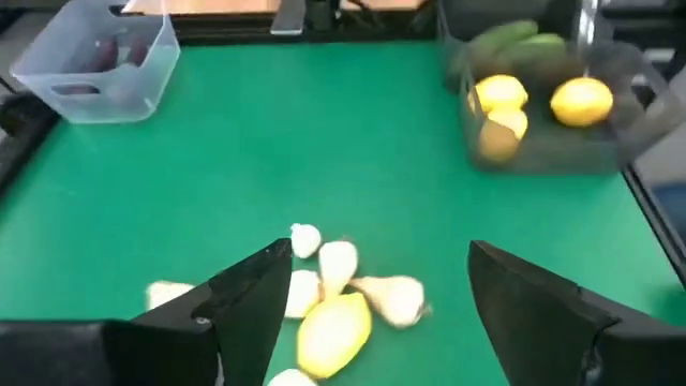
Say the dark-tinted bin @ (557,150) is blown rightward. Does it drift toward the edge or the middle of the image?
the edge

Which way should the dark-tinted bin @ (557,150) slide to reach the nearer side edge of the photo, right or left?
right

